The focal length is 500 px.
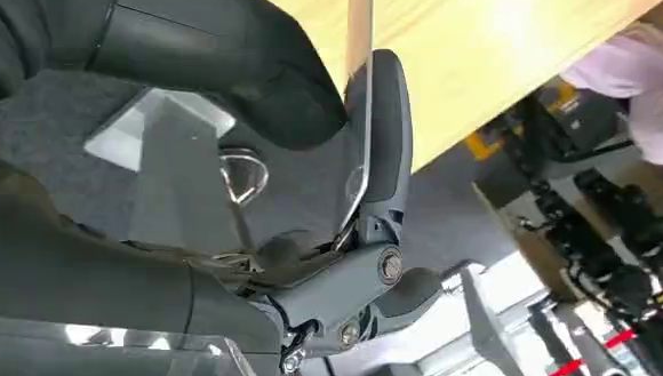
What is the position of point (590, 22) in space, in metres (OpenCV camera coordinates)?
(0.263, -0.169, 0.487)

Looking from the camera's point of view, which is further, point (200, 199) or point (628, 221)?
point (628, 221)

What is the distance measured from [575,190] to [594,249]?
297mm

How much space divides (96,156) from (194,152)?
0.311m

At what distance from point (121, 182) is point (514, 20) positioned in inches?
51.78

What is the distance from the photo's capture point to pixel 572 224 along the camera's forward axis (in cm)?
172.0

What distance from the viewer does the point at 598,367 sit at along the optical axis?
1501 mm

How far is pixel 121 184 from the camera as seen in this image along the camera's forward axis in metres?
1.487

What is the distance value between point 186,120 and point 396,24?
101.0 centimetres

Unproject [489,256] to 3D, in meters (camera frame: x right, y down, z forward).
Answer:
(1.113, 0.480, 3.488)

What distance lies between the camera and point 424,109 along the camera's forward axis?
497 mm

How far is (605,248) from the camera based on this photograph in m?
1.631

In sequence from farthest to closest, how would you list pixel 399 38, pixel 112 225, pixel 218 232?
pixel 112 225 → pixel 218 232 → pixel 399 38

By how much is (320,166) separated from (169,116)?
2.257ft

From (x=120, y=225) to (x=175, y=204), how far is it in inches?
25.33

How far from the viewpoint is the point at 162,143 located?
47.23 inches

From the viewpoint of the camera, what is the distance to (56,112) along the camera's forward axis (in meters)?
1.202

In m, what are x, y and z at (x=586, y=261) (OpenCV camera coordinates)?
(0.848, 0.242, 1.636)

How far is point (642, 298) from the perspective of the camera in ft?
4.846

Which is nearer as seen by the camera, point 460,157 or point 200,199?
point 200,199

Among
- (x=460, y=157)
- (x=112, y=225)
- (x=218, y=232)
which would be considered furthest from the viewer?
(x=460, y=157)

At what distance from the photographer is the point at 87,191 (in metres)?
1.457

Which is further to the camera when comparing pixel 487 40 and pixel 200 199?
pixel 200 199
